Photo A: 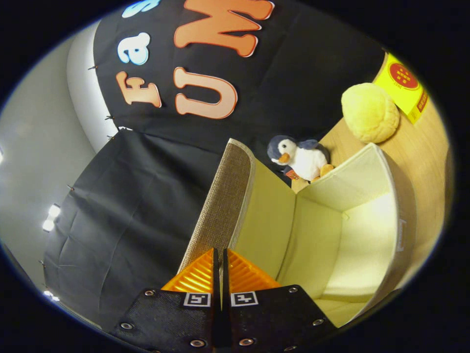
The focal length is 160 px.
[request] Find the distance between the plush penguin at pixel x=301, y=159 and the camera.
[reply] About 44.4 cm
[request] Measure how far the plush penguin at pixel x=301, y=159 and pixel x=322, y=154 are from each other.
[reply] About 6.8 cm
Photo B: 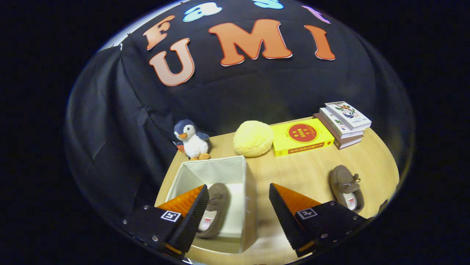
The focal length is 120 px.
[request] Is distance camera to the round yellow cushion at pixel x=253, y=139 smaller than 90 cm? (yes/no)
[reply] Yes
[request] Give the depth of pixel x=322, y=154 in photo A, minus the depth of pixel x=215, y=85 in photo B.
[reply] -15.2 cm
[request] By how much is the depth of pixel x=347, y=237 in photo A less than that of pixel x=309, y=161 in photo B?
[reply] 12.9 cm
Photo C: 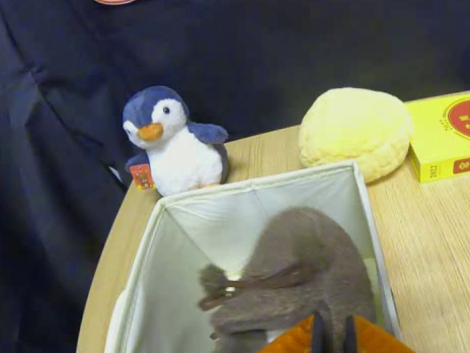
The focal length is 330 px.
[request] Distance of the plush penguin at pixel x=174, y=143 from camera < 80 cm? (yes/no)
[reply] Yes
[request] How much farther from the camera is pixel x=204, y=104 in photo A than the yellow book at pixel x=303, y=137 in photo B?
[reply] 22.7 cm
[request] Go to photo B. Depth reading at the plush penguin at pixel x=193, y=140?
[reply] About 49.5 cm
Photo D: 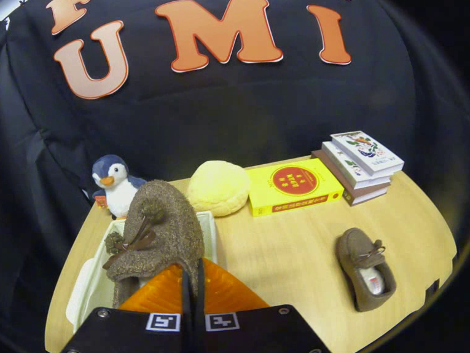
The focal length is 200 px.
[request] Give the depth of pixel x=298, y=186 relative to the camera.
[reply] About 53.6 cm
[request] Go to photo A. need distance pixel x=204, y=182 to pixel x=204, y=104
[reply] About 50.2 cm
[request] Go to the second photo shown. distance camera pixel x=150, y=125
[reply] About 71.3 cm
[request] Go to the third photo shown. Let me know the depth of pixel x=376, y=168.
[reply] About 40.7 cm
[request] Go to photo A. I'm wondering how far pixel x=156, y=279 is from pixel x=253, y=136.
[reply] About 96.4 cm
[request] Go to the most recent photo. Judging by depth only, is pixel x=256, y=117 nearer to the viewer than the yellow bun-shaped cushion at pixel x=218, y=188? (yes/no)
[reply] No
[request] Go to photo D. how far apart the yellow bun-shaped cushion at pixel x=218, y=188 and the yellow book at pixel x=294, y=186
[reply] About 21.8 cm
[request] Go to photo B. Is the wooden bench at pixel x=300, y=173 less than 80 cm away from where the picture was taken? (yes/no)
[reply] Yes
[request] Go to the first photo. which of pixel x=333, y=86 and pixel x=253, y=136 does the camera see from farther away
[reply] Pixel x=253, y=136
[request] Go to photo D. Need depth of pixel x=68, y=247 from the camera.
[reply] About 64.9 cm
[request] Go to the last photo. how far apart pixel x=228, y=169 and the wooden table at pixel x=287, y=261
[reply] About 28.6 cm
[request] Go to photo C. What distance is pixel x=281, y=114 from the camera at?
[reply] About 72.5 cm
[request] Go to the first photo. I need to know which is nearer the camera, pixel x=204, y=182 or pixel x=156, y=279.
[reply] Pixel x=156, y=279
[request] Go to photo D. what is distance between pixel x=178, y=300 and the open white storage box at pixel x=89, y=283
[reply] About 22.2 cm
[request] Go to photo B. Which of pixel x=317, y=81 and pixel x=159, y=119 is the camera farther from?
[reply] Pixel x=159, y=119
